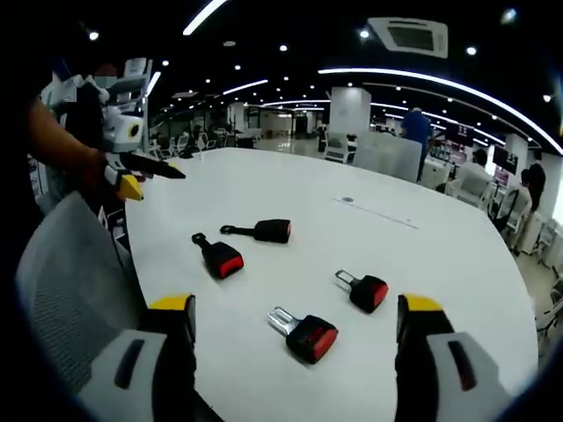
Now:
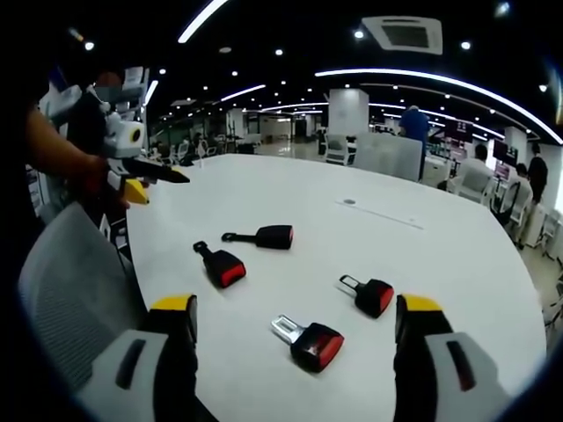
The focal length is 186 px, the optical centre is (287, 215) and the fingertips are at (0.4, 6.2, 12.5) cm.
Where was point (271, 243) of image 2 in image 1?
[269, 237]
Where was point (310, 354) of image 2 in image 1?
[305, 346]
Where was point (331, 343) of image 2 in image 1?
[325, 335]
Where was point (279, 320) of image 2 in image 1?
[275, 312]
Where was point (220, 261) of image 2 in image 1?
[218, 253]
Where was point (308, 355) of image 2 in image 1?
[303, 346]
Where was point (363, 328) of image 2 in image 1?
[357, 322]
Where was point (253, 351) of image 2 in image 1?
[249, 342]
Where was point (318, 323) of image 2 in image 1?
[313, 316]
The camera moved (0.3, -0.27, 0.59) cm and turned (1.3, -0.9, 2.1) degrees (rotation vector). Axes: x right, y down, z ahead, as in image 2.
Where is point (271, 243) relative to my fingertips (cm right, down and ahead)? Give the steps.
Match in image 1: (269, 237)
Lens distortion: small
With the camera's turn undone = (269, 237) rotated by (-1.3, 0.9, -2.1) degrees = (273, 242)
Disparity in x = 273 − 271 = 2 px, too small to triangulate
Estimated depth ≈ 36.3 cm
Right of the camera = (x − centre x) × depth ÷ focal length = (271 − 287) × 36.3 ÷ 186 = -3.1 cm
Down from the camera = (y − centre y) × depth ÷ focal length = (243 − 215) × 36.3 ÷ 186 = 5.5 cm
From the fingertips = (right, down, depth) − fingertips = (-3.1, 5.5, 36.3) − (0.4, 6.2, 12.5) = (-3.5, -0.7, 23.8) cm
Would closing now pinch that exact spot? no
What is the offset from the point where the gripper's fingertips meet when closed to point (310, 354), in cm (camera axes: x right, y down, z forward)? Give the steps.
Match in image 1: (305, 346)
Lens distortion: too large to triangulate
Estimated depth ≈ 15.1 cm
Right of the camera ≈ 2.4 cm
Down from the camera ≈ 14.3 cm
From the fingertips = (right, down, depth) − fingertips = (2.4, 14.3, 15.1) − (0.4, 6.2, 12.5) = (2.0, 8.1, 2.6) cm
Would closing now pinch that exact spot? no
